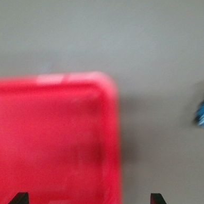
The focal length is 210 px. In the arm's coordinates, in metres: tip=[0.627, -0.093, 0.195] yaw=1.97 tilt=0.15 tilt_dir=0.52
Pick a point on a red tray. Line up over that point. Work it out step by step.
Red tray: pixel (21, 148)
Spot straight below the gripper: (95, 126)
Gap right in the picture ≈ -0.136 m
Gap up in the picture ≈ -0.038 m
Picture right, in the arm's axes = (cos(yaw), sin(yaw)) = (cos(1.97), sin(1.97)) = (-0.389, 0.921)
Picture up, in the arm's axes = (-sin(yaw), cos(yaw)) = (-0.921, -0.389)
Move = gap right × picture right + gap up × picture up = -0.136 × (-0.389, 0.921) + (-0.038) × (-0.921, -0.389) = (0.088, -0.110) m
Target = tip + move = (0.627, -0.093) + (0.088, -0.110) = (0.715, -0.203) m
Distance to move = √(0.088² + (-0.110)²) = 0.141 m
Lined up before the move (within 0.02 m)? 0.141 ≥ 0.02, so no
